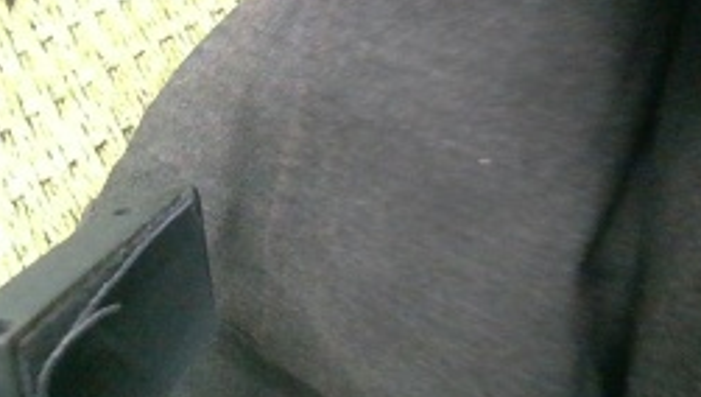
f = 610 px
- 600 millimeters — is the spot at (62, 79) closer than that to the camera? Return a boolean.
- True
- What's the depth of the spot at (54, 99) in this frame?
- The depth is 232 millimeters.
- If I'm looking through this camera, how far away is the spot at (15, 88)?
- Depth: 234 millimeters.
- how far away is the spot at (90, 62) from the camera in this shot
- That's 236 millimeters.
